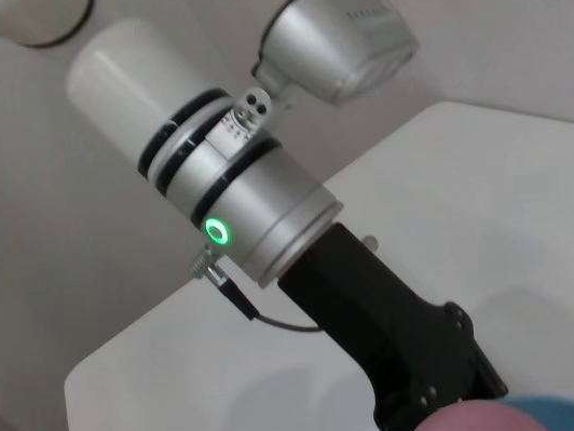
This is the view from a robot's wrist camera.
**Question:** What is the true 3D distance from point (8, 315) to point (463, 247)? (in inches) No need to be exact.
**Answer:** 48

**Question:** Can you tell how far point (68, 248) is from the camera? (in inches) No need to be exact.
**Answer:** 56

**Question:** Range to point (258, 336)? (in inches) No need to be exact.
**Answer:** 27

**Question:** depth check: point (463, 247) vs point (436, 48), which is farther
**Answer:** point (436, 48)

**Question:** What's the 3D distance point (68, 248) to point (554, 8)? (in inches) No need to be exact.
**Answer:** 45

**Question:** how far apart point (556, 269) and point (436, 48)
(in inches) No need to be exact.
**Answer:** 13

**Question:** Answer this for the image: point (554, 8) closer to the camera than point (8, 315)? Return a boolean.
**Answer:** True

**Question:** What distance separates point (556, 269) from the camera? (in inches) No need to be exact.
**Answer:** 21

